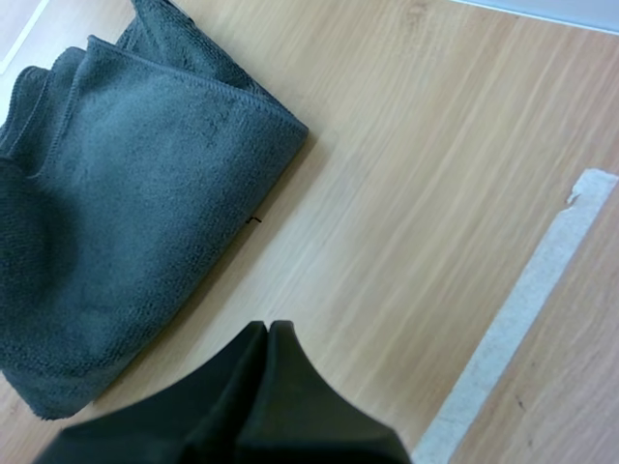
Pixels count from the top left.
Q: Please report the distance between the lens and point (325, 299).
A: 0.177 m
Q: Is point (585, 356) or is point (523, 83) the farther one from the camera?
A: Point (523, 83)
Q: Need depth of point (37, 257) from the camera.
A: 0.196 m
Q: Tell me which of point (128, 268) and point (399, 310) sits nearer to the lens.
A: Point (399, 310)
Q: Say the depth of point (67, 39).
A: 0.309 m
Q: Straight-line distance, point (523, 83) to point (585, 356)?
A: 0.117 m
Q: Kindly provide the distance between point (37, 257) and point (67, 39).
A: 0.217 m
